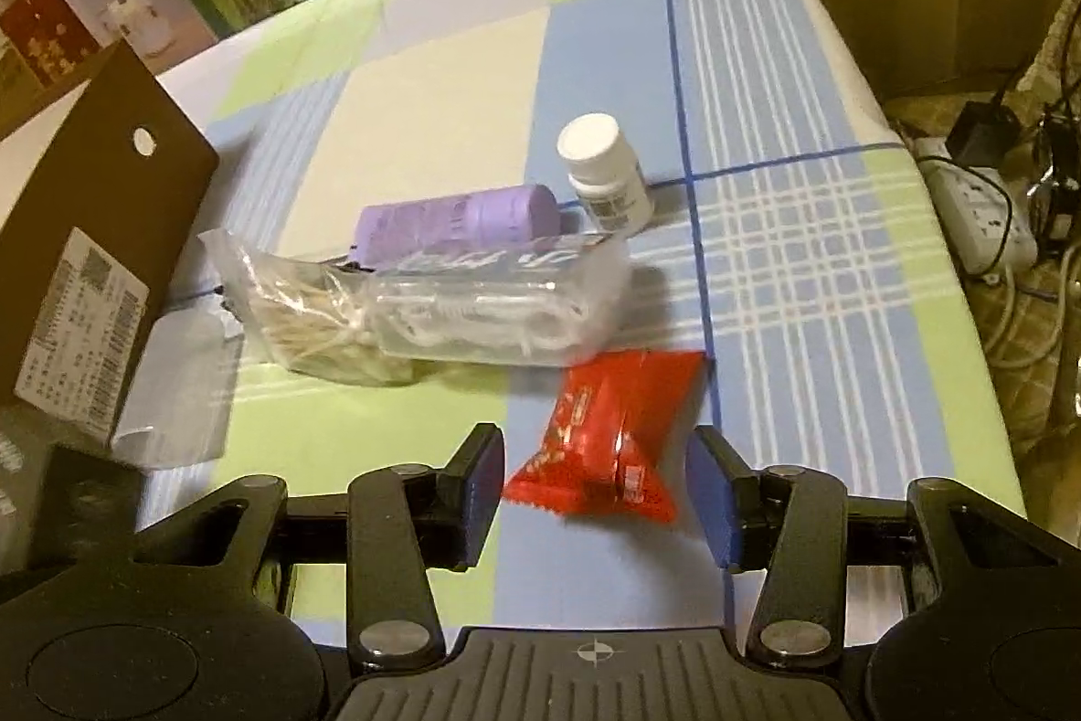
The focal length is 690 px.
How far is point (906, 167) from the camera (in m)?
0.255
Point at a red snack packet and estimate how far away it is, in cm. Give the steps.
Pixel: (619, 405)
Edges: (587, 514), (617, 352)
Apparent size = sqrt((617 - 587)**2 + (514 - 352)**2) = 165 px
Actual size ~ 5.1 cm
Distance from the camera = focal length * actual size / apparent size = 690 * 5.1 / 165 = 21.3 cm
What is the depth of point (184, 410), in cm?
29.6
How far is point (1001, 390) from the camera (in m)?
0.486
